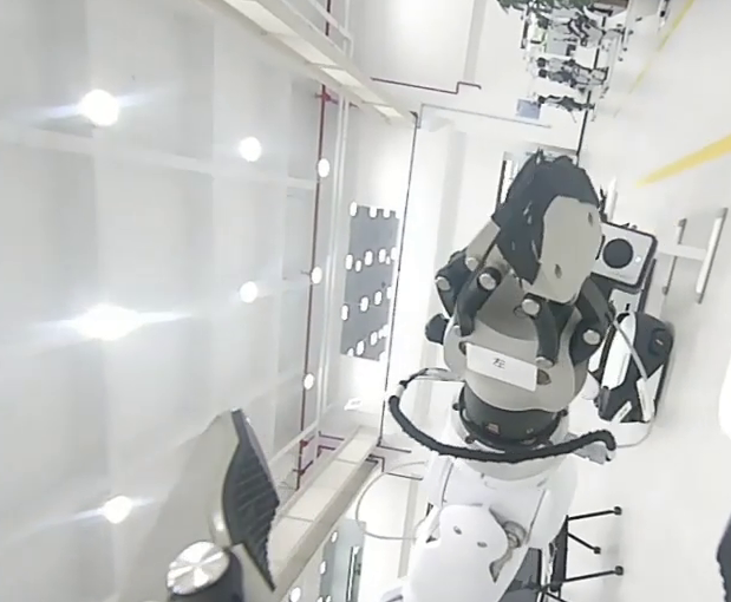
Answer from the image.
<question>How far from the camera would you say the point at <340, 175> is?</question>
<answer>around 8.8 meters</answer>
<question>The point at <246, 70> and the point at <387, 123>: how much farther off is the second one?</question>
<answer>around 1.4 meters</answer>
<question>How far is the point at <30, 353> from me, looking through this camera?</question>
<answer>around 5.0 meters</answer>
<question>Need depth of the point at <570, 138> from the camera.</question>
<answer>around 7.6 meters</answer>
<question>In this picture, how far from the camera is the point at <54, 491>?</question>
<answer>around 5.2 meters</answer>
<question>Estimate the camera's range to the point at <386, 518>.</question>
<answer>around 7.5 meters</answer>
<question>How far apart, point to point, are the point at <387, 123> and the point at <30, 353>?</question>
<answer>around 5.7 meters</answer>
